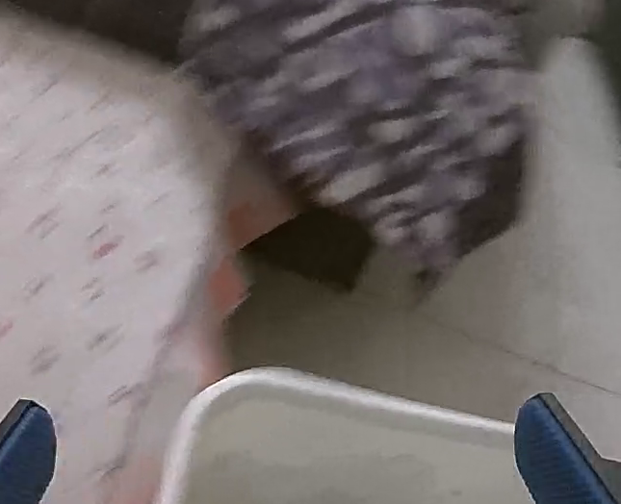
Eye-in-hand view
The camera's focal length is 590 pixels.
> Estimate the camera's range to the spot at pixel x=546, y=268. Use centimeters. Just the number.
82.3
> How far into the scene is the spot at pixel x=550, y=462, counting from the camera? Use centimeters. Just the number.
9.5
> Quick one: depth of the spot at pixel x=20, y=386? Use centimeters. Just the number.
23.9
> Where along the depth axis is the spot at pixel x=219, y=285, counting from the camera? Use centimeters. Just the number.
42.0
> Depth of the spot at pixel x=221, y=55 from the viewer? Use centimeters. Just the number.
44.8
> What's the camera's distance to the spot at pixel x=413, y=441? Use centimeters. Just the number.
30.3
